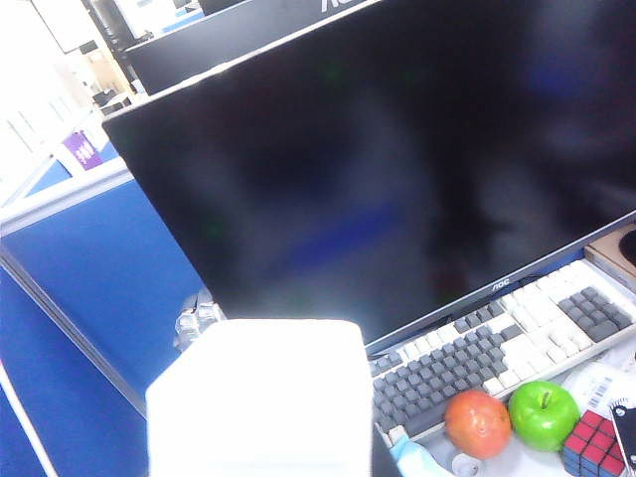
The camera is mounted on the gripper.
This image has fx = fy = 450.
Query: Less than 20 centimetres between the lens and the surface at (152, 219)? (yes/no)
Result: no
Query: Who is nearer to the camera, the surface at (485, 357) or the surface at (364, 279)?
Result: surface at (364, 279)
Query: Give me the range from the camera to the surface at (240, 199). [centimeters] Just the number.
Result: 41.3
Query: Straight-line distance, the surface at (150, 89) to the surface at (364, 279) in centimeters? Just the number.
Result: 39.6
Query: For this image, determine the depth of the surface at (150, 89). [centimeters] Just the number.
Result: 62.0
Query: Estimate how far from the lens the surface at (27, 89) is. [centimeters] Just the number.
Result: 420.8
